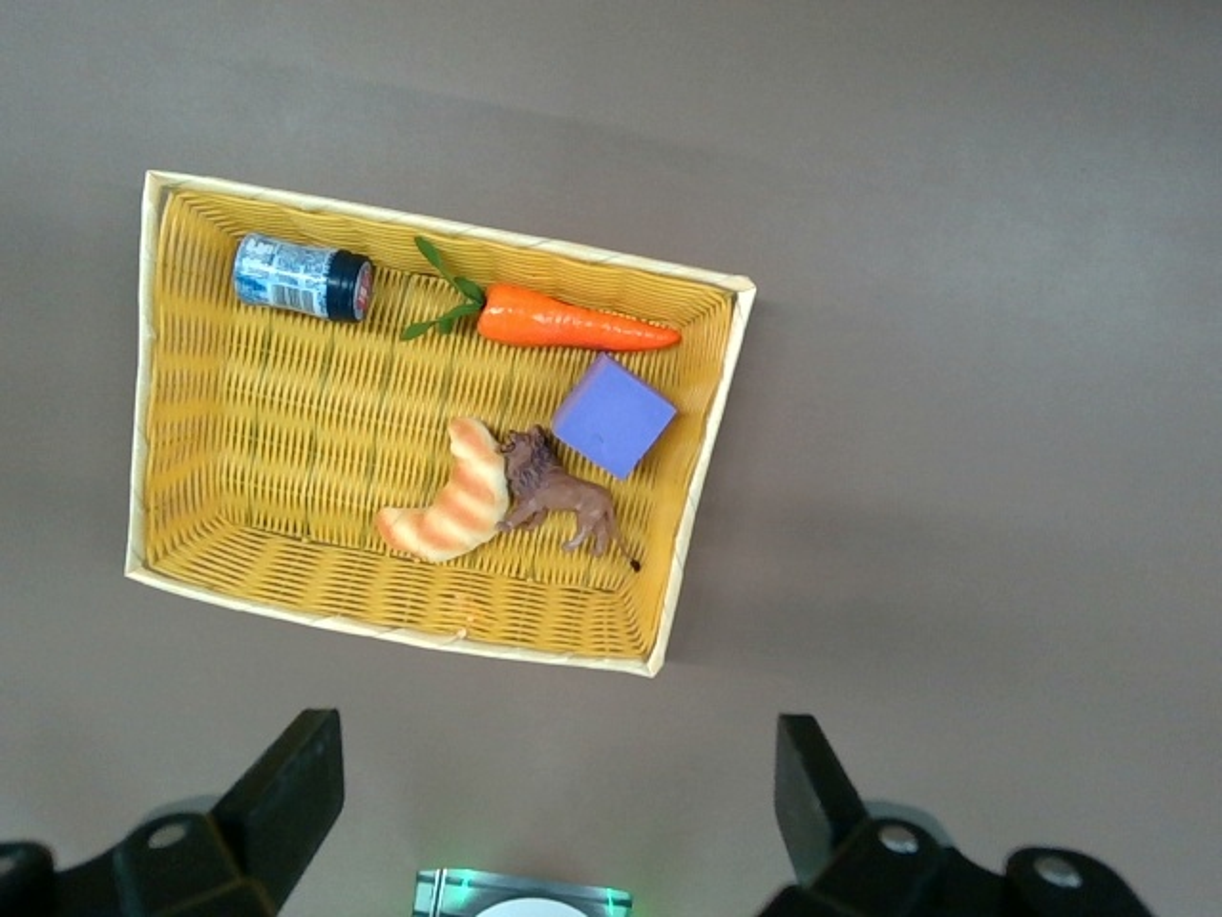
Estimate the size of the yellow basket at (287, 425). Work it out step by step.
Actual size ≈ 38.3 cm
Edges: (138, 378), (701, 483)
Size in the image = √((701 - 138)² + (483 - 378)²) = 573 px
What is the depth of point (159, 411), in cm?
50.1
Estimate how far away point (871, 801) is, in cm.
64.4
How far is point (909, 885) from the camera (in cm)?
9.4
